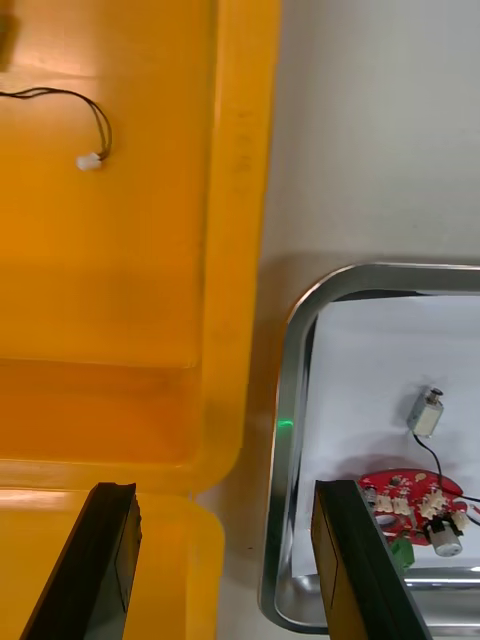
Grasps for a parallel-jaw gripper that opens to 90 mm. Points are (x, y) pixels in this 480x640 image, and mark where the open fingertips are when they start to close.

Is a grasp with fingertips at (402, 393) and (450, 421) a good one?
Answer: Yes

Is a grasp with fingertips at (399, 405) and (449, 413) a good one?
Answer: Yes

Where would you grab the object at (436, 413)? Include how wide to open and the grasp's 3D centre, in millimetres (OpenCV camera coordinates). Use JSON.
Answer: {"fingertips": [[399, 401], [449, 416]], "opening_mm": 34, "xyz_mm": [110, 56, 222]}

